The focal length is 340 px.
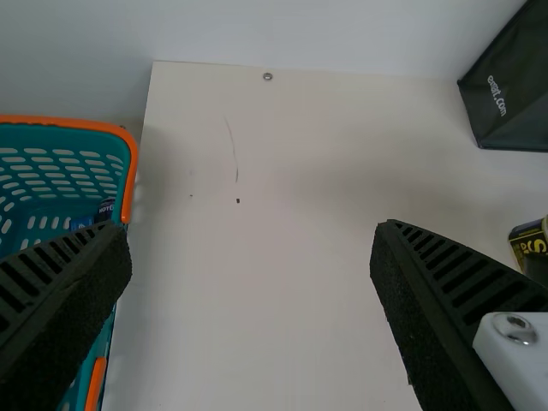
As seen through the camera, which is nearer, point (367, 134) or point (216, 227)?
point (216, 227)

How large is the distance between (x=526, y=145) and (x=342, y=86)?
27.9 cm

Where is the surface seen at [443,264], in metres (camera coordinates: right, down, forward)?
(0.044, 0.016, 0.085)

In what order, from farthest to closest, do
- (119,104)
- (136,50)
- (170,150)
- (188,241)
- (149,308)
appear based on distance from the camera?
(119,104) → (136,50) → (170,150) → (188,241) → (149,308)

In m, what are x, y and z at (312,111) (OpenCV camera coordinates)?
(0.056, -0.129, 0.487)

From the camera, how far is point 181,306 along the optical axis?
36.1 centimetres

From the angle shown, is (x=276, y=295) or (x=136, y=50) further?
(x=136, y=50)

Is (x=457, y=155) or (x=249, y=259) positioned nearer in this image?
(x=249, y=259)

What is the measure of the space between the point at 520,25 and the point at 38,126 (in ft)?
1.95

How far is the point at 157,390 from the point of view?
0.33 metres

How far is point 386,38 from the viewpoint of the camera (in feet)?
1.54

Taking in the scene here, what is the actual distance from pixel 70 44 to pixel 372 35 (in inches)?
16.60

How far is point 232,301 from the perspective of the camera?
1.211 ft

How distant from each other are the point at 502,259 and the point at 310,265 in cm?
25.3

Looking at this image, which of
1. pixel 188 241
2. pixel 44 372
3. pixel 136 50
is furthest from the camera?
pixel 136 50

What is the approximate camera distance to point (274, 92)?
1.621 ft

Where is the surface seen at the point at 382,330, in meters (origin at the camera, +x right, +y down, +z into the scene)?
(0.122, 0.146, 0.374)

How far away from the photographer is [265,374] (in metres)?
0.34

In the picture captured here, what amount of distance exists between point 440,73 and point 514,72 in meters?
0.13

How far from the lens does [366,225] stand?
42.4 centimetres

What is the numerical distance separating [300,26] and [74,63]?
1.099 ft

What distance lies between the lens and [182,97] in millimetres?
473

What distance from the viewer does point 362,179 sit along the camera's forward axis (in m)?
0.45
